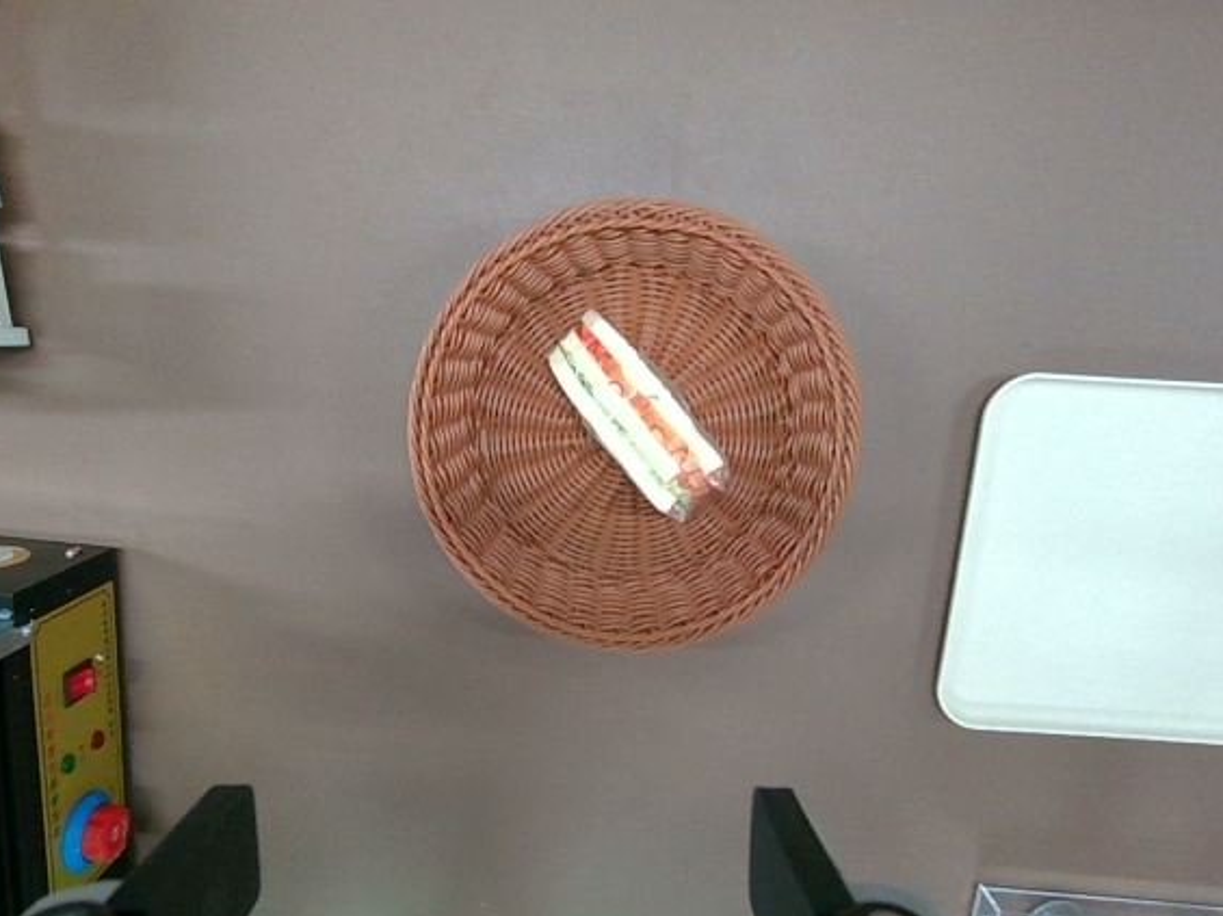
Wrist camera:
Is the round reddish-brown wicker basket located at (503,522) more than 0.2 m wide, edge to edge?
Yes
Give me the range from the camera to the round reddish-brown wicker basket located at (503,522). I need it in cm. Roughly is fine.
About 61 cm.
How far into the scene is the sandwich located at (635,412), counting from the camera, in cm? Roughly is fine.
51 cm, roughly.
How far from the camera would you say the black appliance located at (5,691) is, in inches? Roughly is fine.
21 in or so.
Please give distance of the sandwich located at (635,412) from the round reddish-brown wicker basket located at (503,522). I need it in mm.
It comes to 151 mm.
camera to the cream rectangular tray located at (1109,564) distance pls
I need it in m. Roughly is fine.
Looks like 0.61 m.
